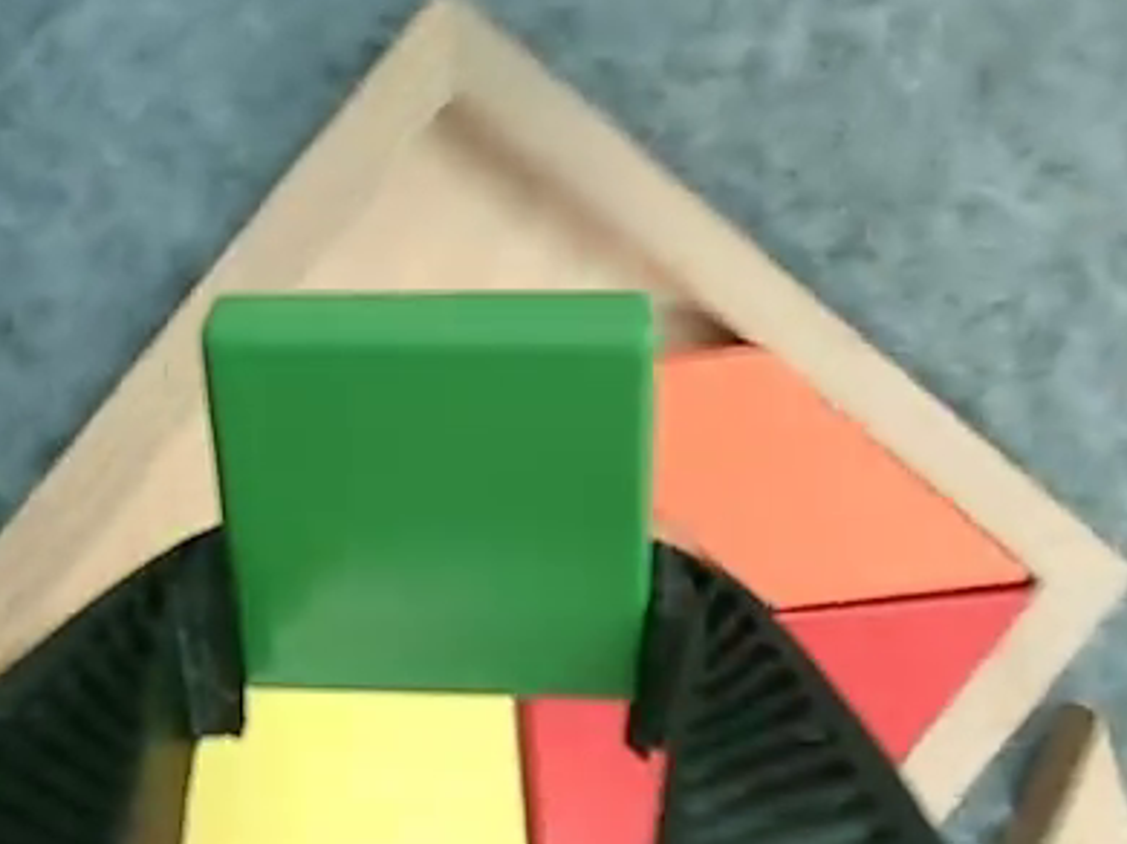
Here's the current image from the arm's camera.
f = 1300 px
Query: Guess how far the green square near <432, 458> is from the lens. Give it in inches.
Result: 4.1 inches
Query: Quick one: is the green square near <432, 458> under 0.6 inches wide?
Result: no
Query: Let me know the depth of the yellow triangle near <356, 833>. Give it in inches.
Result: 6.5 inches
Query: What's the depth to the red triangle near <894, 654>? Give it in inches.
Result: 6.7 inches
